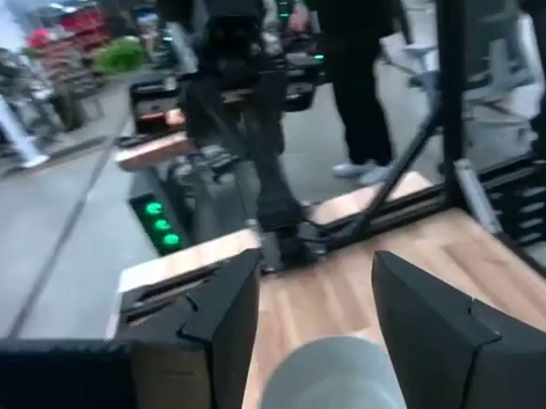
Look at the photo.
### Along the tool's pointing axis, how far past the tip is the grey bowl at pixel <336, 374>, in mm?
About 243 mm.

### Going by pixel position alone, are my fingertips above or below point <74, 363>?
Above.

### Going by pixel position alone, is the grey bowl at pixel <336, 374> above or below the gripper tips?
Below.

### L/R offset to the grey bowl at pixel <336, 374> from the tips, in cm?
Right by 4.5 cm.

